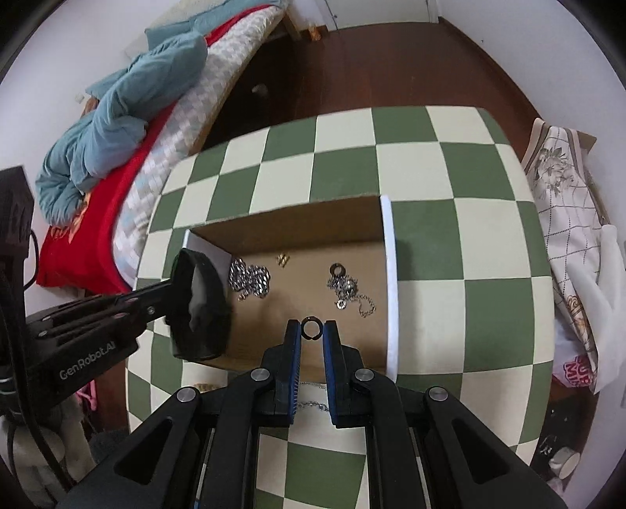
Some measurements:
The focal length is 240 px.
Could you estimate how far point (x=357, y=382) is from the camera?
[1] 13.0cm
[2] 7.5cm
2
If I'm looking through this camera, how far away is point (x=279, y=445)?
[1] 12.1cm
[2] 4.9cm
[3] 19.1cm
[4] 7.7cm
3
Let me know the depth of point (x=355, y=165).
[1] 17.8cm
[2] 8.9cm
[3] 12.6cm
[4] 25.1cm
4
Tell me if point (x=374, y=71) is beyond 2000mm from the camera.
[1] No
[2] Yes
1
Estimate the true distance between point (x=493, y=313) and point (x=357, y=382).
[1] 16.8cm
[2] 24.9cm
1
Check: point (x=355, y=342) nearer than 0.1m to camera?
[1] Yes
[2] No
2
